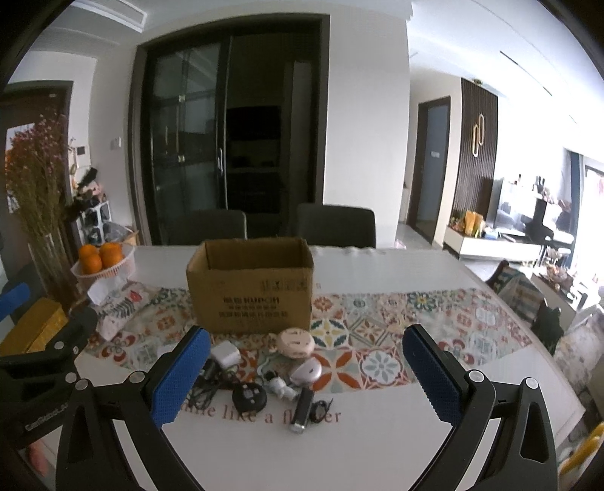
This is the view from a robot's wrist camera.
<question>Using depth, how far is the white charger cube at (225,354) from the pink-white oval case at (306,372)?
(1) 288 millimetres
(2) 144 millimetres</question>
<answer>(2)</answer>
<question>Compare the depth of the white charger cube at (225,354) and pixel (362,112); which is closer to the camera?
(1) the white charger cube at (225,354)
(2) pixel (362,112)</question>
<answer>(1)</answer>
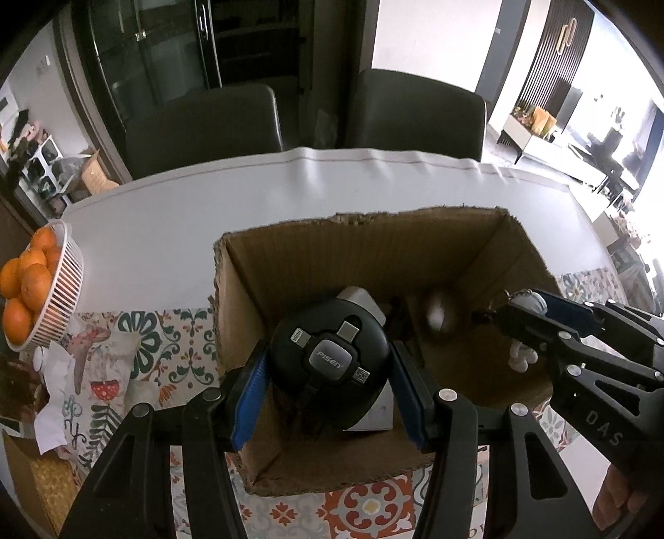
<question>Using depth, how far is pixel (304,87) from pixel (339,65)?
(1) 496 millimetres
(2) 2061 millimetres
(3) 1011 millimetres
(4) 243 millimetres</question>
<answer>(4)</answer>
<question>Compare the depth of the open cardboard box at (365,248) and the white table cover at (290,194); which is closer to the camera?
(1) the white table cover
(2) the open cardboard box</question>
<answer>(2)</answer>
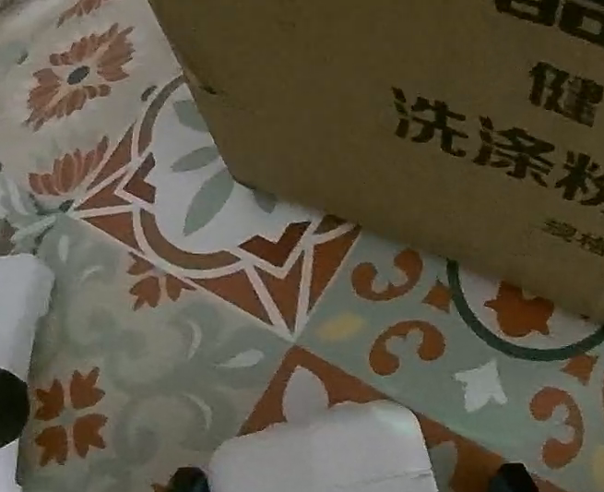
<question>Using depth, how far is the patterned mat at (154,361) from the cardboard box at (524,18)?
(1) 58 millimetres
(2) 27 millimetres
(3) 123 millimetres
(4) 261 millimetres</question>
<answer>(3)</answer>
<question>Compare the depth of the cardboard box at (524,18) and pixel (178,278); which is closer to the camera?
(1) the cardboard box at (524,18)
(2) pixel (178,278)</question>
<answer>(1)</answer>
